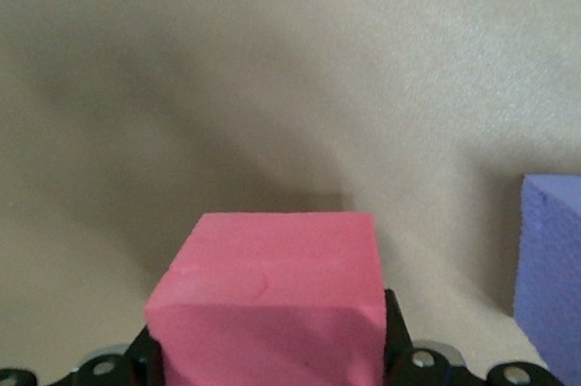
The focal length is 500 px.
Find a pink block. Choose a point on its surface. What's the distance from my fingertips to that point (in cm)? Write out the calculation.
Where the fingertips would meet: pixel (281, 310), depth: about 16.4 cm
Pink block: pixel (266, 310), depth: about 11.9 cm
Forward = object depth - fingertip depth = 11.9 - 16.4 = -4.5 cm
Right of the fingertips: about -0.1 cm
Down from the fingertips: about -1.6 cm
Straight-line distance = sqrt(forward^2 + right^2 + down^2) = sqrt((-4.5)^2 + (-0.1)^2 + (-1.6)^2) = 4.8 cm
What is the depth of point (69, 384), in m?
0.113
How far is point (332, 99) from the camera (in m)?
0.189
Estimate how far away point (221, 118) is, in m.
0.192
